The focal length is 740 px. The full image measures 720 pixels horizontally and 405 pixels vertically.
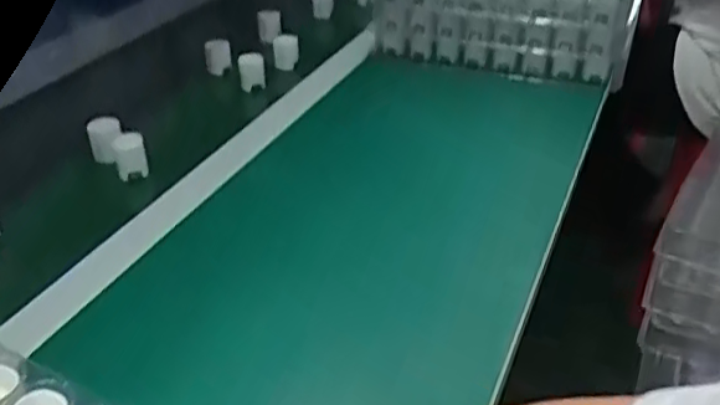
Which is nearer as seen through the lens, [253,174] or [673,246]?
[673,246]

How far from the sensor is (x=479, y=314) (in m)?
1.264

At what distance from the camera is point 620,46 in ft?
3.178

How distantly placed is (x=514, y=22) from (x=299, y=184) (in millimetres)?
339

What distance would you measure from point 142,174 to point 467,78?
44.6 cm

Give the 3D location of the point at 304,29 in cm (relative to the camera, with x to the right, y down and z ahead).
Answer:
(-8.5, -26.7, 113.9)

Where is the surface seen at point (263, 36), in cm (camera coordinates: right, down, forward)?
(-13.0, -22.4, 99.9)

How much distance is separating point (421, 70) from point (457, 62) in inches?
1.93

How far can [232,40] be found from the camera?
38.54 inches

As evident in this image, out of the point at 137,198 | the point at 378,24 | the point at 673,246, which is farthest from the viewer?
the point at 378,24

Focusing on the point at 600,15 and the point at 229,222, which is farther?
the point at 229,222

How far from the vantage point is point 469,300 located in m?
1.254

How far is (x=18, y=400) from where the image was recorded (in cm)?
42.5

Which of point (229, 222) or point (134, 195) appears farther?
point (229, 222)

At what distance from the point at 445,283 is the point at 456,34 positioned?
47.2 cm

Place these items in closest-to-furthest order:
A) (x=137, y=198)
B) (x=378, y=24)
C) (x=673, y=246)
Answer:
(x=137, y=198)
(x=673, y=246)
(x=378, y=24)

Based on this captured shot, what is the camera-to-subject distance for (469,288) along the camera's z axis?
1241 mm

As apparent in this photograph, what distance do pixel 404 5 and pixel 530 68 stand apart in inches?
6.87

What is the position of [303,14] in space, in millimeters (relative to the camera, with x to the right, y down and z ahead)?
(-86, -288, 1130)

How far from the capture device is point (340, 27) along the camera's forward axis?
3.983 ft

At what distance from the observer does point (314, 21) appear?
43.98 inches

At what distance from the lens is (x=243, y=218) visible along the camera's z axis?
1005mm

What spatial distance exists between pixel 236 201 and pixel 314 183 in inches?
4.25
